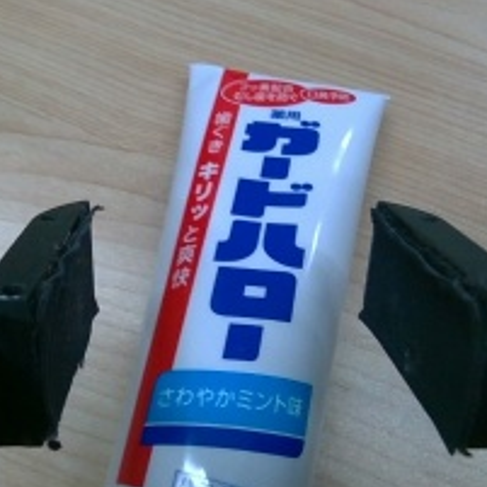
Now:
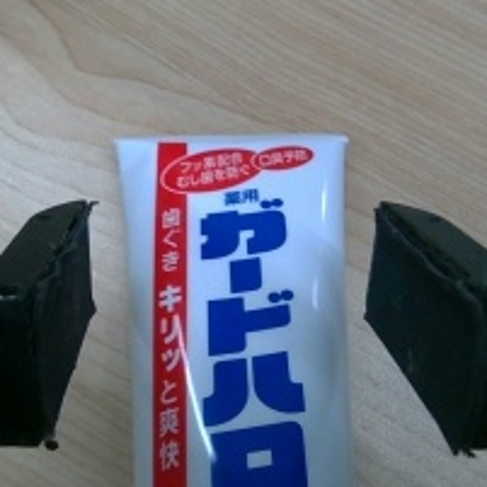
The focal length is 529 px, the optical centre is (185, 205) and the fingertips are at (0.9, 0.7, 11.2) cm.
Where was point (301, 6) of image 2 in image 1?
[155, 43]
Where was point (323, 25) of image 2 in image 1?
[176, 57]
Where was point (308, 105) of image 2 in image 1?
[169, 129]
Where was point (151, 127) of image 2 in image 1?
[24, 170]
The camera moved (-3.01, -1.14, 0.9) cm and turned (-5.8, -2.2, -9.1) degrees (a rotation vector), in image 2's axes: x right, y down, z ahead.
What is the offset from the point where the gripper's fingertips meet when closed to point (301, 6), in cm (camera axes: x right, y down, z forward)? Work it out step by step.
Match in image 1: (155, 43)
Lens distortion: small
Without the rotation = (155, 43) rotated by (5.8, 2.2, 9.1) degrees = (206, -19)
Parallax in x = 206 - 301 = -95 px
Pixels from centre = 206 - 185 = 21 px
Depth = (focal length * move right - pixels from centre * move ahead) / parallax = (529 * (-3.01) - 21 * 0.9) / (-95) = (-1592.29 - 18.9) / (-95) = -1611.19 / (-95) = 17.0 cm
Right of the camera = (x - centre x) * depth / focal length = (301 - 185) * 17.0 / 529 = 3.7 cm
Down from the camera = (y - centre y) * depth / focal length = (6 - 205) * 17.0 / 529 = -6.4 cm
From the fingertips = (right, down, depth) - fingertips = (3.7, -6.4, 17.0) - (0.9, 0.7, 11.2) = (2.8, -7.1, 5.8) cm
Would the fingertips close on that exact spot? no
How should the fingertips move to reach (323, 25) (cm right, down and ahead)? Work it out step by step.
Match in image 1: (176, 57)
Lens distortion: small
Without the rotation = (176, 57) rotated by (5.8, 2.2, 9.1) degrees = (225, 0)
Parallax in x = 225 - 323 = -98 px
Pixels from centre = 225 - 185 = 40 px
Depth = (focal length * move right - pixels from centre * move ahead) / parallax = (529 * (-3.01) - 40 * 0.9) / (-98) = (-1592.29 - 36) / (-98) = -1628.29 / (-98) = 16.6 cm
Right of the camera = (x - centre x) * depth / focal length = (323 - 185) * 16.6 / 529 = 4.3 cm
Down from the camera = (y - centre y) * depth / focal length = (25 - 205) * 16.6 / 529 = -5.6 cm
From the fingertips = (right, down, depth) - fingertips = (4.3, -5.6, 16.6) - (0.9, 0.7, 11.2) = (3.4, -6.3, 5.4) cm
Would the fingertips close on that exact spot? no
